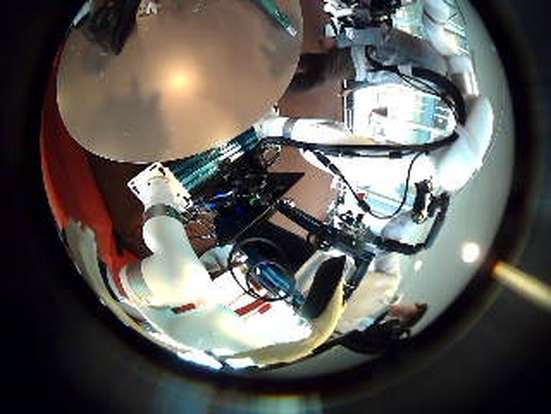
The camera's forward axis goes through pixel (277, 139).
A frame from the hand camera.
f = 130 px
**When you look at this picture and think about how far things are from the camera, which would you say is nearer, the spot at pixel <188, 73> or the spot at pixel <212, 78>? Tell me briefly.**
That would be the spot at pixel <188, 73>.

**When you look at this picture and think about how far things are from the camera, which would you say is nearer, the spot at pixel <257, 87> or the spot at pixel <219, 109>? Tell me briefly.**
That would be the spot at pixel <219, 109>.

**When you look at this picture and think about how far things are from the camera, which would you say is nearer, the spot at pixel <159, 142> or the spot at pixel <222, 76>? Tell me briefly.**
That would be the spot at pixel <159, 142>.

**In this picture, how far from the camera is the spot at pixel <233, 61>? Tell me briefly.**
It's roughly 30.4 cm from the lens.

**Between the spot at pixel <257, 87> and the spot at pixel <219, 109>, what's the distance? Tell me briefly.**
13.5 cm

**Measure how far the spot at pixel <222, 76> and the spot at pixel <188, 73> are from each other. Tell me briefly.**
About 8.7 cm.

